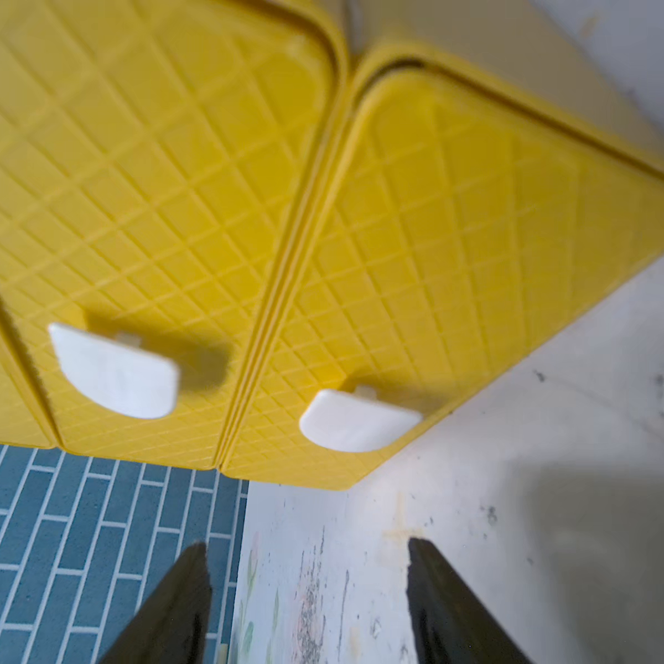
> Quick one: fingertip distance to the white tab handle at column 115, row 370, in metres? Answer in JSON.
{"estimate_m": 0.067}
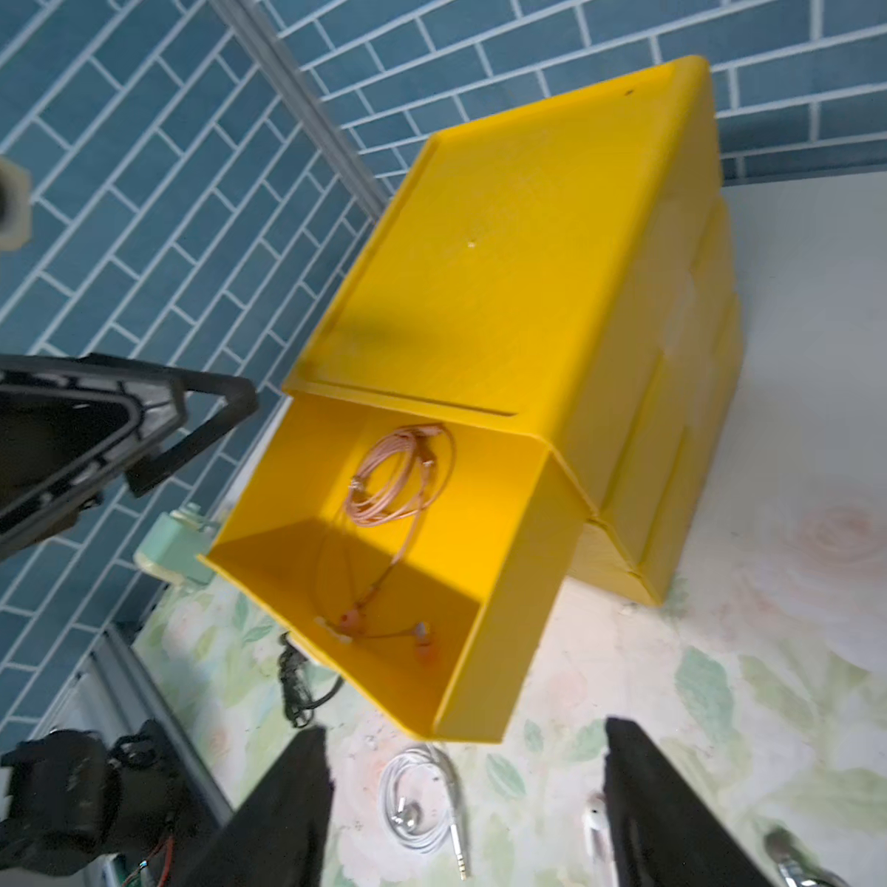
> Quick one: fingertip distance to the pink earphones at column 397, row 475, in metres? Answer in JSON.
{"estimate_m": 0.229}
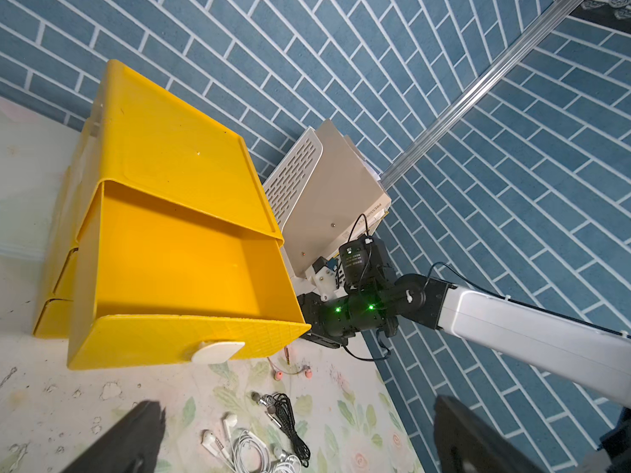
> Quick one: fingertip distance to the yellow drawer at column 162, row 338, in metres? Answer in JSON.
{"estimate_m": 0.140}
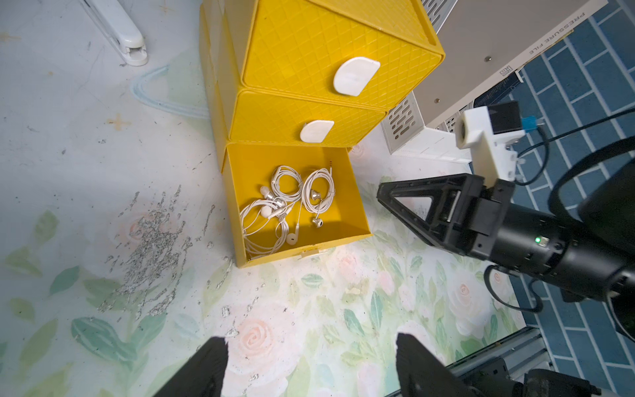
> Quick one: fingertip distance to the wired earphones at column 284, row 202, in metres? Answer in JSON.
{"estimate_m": 0.239}
